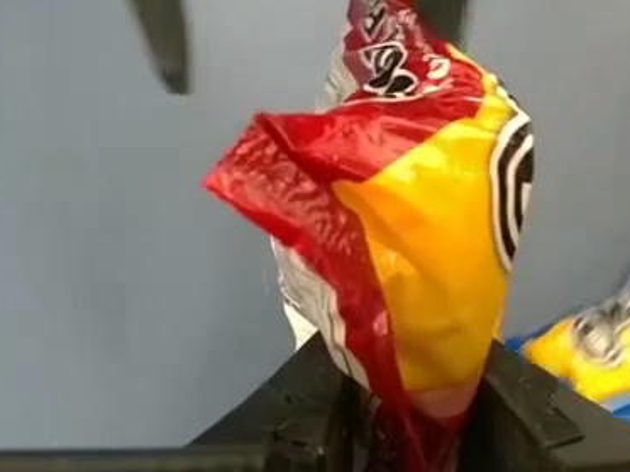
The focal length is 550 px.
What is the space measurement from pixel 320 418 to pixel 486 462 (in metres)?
0.023

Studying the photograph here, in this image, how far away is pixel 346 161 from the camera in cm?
6.5

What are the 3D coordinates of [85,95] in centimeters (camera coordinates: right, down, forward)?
(-9.8, -6.0, 24.1)

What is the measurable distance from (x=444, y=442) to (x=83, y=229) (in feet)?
0.576

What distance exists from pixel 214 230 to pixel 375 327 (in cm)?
16.1

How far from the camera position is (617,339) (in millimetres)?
193

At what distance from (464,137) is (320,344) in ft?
0.135

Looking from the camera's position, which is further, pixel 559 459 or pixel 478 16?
pixel 478 16

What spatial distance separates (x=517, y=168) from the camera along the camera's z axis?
0.067 m

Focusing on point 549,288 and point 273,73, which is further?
point 273,73

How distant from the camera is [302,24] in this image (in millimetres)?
286

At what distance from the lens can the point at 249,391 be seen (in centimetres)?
19.1

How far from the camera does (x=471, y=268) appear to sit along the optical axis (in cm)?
6.4

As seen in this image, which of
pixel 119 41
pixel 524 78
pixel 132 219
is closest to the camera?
pixel 132 219

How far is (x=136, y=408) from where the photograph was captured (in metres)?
0.182

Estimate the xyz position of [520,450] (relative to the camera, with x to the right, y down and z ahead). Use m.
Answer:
(0.023, 0.024, 0.060)

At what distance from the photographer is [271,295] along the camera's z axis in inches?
8.26

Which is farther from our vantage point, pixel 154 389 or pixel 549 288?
pixel 549 288

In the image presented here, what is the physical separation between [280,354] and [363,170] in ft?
0.477

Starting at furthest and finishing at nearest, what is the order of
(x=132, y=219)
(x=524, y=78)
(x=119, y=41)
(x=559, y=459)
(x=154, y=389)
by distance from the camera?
(x=524, y=78) > (x=119, y=41) > (x=132, y=219) > (x=154, y=389) > (x=559, y=459)

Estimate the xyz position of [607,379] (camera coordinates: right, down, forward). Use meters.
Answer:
(0.101, 0.050, 0.183)

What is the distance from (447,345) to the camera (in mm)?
65

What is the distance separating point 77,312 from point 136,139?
0.256 feet
